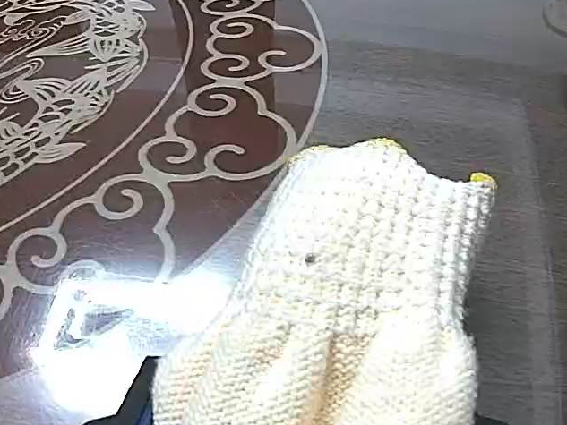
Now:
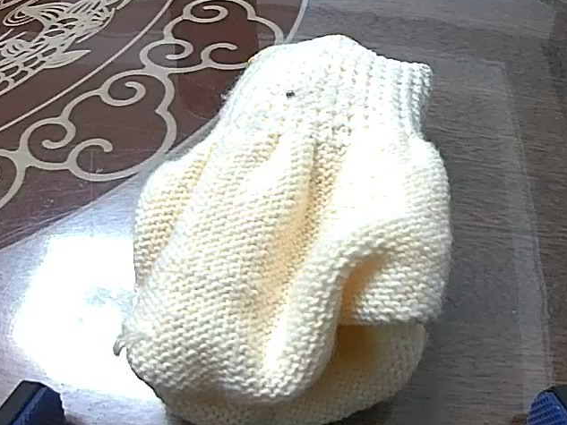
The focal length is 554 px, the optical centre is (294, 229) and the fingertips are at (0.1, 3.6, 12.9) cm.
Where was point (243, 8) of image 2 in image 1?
[253, 99]
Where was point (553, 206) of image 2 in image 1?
out of view
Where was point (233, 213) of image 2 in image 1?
out of view
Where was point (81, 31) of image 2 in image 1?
[77, 118]
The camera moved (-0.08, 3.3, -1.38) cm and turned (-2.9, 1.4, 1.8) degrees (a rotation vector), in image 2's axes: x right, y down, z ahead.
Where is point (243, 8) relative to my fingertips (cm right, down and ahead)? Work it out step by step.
Same point in image 1: (253, 99)
Lens distortion: too large to triangulate
Depth by eye ≈ 21.9 cm
Right of the camera ≈ -2.2 cm
Down from the camera ≈ -9.3 cm
From the fingertips = (right, down, depth) − fingertips = (-2.2, -9.3, 21.9) − (0.1, 3.6, 12.9) = (-2.3, -12.9, 9.0) cm
Would the fingertips close on that exact spot? no
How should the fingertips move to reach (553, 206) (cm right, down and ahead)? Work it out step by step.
Same point in image 1: out of view, so can't triangulate
Depth by eye ≈ 15.6 cm
Right of the camera ≈ 7.9 cm
Down from the camera ≈ -0.7 cm
From the fingertips = (right, down, depth) − fingertips = (7.9, -0.7, 15.6) − (0.1, 3.6, 12.9) = (7.8, -4.3, 2.7) cm
Would the fingertips close on that exact spot? no
